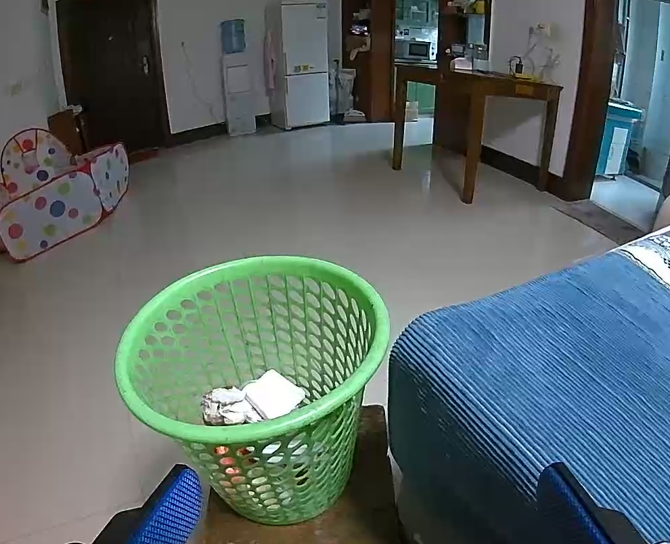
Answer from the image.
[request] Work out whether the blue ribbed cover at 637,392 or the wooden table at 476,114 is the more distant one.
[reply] Farther: the wooden table
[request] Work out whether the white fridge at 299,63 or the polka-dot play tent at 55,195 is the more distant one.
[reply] Farther: the white fridge
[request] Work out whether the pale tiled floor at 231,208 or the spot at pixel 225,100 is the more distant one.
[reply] Farther: the spot at pixel 225,100
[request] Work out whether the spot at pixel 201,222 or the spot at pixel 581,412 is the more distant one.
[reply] Farther: the spot at pixel 201,222
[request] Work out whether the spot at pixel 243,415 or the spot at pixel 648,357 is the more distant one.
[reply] Farther: the spot at pixel 243,415
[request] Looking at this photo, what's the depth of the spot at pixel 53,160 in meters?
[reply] Close to 2.89 meters.
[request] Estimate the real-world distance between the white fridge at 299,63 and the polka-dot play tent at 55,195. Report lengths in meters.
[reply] roughly 2.75 meters
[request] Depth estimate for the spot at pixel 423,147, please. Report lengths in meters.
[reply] Maybe 3.45 meters.
